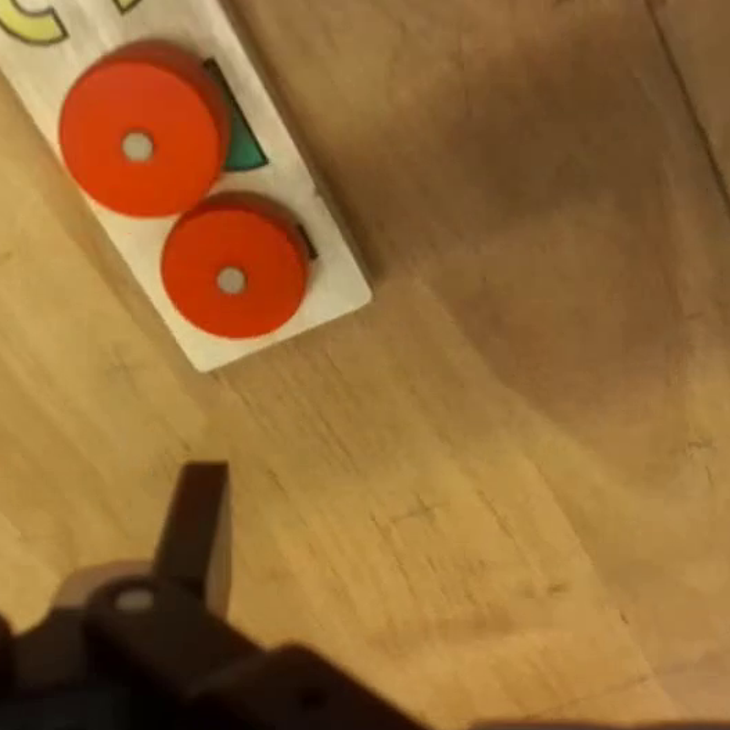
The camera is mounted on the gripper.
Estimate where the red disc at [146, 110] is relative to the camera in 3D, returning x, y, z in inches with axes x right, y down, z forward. [-1.4, -2.1, 8.6]
